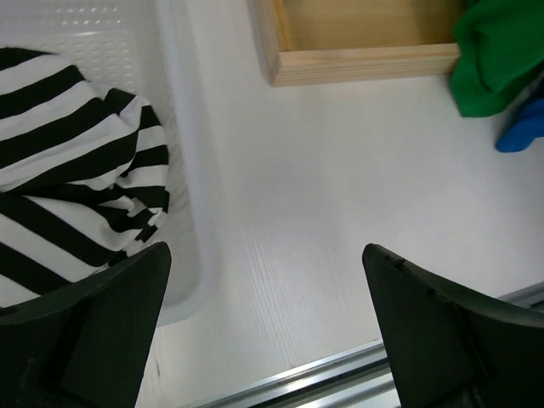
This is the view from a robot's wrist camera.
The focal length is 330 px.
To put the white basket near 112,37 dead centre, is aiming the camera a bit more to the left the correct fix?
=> Yes
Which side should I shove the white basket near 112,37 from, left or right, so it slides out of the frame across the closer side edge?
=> Right
